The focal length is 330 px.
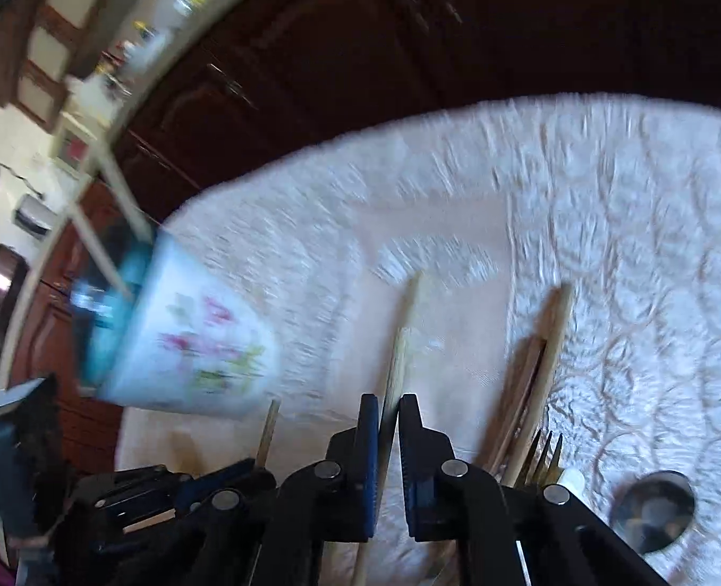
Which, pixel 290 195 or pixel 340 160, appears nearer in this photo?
pixel 340 160

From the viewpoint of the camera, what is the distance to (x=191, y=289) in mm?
162

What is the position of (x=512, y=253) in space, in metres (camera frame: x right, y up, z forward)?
(0.074, 0.020, 0.148)

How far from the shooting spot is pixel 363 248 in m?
0.20

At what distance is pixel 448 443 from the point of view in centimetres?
8.7

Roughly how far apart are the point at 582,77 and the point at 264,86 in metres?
0.59

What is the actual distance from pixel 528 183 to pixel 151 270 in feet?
0.62

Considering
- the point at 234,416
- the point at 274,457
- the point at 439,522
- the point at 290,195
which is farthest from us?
the point at 290,195

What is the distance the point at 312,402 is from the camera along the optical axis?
0.19 m

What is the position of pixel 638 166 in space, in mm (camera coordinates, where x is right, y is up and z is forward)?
(129, 65, 105)

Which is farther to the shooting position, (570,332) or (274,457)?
(274,457)

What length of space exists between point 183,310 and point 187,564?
0.13m

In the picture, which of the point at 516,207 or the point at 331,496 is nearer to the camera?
the point at 331,496

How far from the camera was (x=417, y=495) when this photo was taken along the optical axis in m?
0.07

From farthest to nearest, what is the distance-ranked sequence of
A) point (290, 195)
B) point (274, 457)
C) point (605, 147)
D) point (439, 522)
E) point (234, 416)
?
point (290, 195) → point (234, 416) → point (274, 457) → point (605, 147) → point (439, 522)

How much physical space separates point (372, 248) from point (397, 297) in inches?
1.36

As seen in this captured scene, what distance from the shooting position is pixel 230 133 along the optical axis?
683 mm

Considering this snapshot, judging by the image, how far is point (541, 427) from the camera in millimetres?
117

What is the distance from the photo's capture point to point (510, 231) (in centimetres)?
14.7

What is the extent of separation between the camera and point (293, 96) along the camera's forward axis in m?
0.57

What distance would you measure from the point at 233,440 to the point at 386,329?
141 mm

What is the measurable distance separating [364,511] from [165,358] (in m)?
0.12

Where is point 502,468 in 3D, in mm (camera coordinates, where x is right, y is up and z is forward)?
(61, -74, 116)
